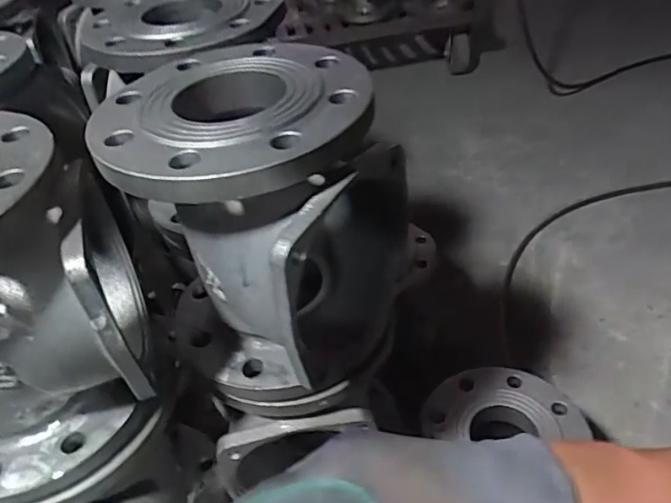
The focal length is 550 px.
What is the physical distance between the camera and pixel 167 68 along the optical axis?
436mm

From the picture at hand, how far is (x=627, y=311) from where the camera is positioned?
3.526 feet

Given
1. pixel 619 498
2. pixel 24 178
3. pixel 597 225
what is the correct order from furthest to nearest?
pixel 597 225, pixel 24 178, pixel 619 498

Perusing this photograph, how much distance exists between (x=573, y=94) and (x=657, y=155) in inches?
11.20

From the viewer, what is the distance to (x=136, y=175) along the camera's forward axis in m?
0.326

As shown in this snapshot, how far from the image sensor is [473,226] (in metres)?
1.347

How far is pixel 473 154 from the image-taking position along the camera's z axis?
1.456 metres

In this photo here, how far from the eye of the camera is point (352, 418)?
0.487 m

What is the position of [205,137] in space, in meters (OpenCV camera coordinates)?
(-0.082, -0.072, 0.346)

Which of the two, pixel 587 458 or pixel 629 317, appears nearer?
pixel 587 458

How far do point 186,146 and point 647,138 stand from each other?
154.2cm

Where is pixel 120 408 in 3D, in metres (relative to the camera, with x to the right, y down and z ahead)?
(-0.172, 0.126, 0.440)

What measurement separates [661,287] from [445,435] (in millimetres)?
689

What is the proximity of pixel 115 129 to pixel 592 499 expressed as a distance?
0.351m

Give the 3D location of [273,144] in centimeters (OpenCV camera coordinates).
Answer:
(-3.8, -6.5, 33.6)

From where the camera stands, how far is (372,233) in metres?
0.442

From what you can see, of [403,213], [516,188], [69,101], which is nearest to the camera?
[403,213]

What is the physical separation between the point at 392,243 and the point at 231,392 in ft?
0.599

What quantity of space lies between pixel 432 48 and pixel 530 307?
0.890 meters

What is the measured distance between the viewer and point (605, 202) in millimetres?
1272

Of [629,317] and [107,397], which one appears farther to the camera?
[629,317]

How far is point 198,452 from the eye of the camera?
66.3 cm
